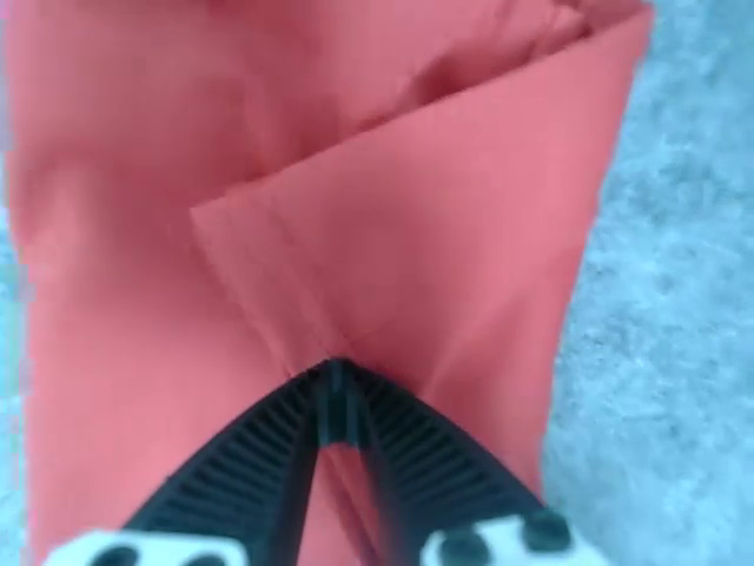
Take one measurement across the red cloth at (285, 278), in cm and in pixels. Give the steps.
True size ≈ 13.5 cm
Opposite edges: (28, 278), (574, 278)
Apparent size = 574 − 28 = 546 px
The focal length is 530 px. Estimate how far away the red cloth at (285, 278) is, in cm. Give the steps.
Depth = focal length × true size ÷ apparent size = 530 × 13.5 ÷ 546 = 13.1 cm
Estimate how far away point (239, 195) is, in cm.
12.9
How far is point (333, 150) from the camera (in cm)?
12.4
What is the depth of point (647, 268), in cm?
12.7
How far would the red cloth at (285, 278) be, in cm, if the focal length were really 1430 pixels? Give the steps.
Depth = focal length × true size ÷ apparent size = 1430 × 13.5 ÷ 546 = 35.4 cm
